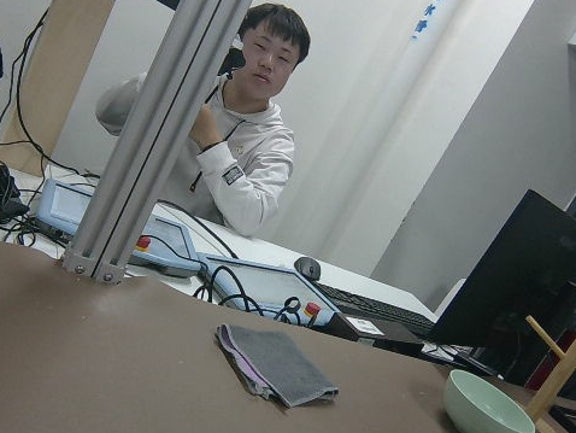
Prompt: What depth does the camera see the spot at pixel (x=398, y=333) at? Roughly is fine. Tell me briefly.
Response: The depth is 1174 millimeters.

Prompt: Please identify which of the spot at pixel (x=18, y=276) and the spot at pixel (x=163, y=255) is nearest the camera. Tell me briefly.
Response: It's the spot at pixel (x=18, y=276).

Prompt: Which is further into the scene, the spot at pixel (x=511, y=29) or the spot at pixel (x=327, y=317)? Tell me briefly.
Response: The spot at pixel (x=511, y=29), it's more distant.

